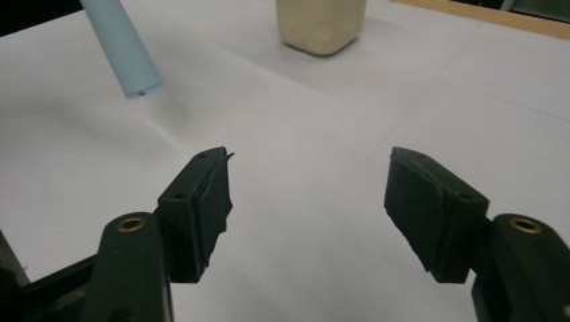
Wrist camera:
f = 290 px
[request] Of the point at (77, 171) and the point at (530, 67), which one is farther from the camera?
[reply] the point at (530, 67)
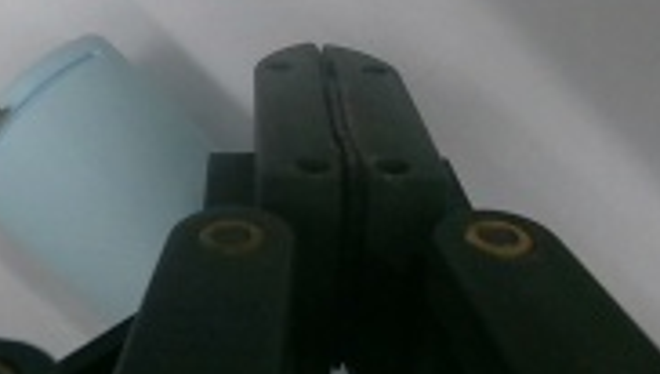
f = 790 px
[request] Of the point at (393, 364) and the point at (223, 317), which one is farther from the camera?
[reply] the point at (393, 364)
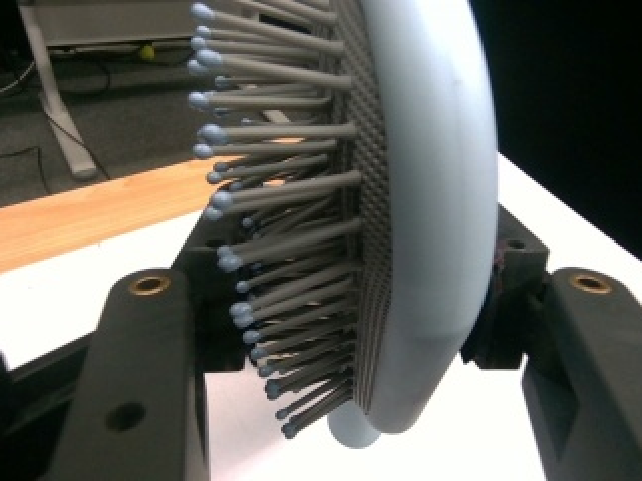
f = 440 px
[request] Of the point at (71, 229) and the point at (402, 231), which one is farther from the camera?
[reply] the point at (71, 229)
